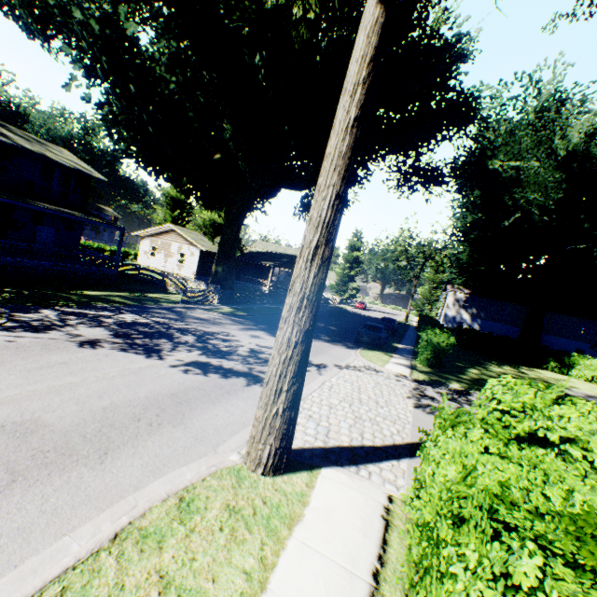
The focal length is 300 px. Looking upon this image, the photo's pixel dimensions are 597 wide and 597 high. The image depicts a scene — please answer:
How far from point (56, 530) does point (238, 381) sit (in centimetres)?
615

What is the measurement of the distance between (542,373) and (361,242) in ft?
133

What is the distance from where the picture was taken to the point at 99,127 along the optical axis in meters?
23.7

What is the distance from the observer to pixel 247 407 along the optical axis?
8.21m

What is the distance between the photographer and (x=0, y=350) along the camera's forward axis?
8312 mm

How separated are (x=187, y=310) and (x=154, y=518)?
53.8ft

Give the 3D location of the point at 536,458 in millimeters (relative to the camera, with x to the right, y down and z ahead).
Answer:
(2977, 1998, 3729)

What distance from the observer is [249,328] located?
60.3 ft

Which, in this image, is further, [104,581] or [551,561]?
[104,581]

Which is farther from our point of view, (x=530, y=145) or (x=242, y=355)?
(x=530, y=145)

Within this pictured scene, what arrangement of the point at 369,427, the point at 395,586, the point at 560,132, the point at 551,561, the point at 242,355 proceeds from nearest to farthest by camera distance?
the point at 551,561 → the point at 395,586 → the point at 369,427 → the point at 242,355 → the point at 560,132

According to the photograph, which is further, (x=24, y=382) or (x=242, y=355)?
(x=242, y=355)

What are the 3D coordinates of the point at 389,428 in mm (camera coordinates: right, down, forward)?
(2704, 3869, 8875)

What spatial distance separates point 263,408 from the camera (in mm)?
5578

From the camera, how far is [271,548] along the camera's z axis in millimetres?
4133

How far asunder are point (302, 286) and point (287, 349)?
117cm

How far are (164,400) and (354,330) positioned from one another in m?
22.2

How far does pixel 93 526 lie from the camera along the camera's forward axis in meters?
3.99

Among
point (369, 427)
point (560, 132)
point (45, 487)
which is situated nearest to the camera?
point (45, 487)

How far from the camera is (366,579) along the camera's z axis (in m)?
3.98

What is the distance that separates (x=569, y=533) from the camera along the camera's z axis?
276 cm

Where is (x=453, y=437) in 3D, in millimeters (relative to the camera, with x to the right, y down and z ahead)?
(2280, 2048, 4383)

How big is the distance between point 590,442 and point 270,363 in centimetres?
475
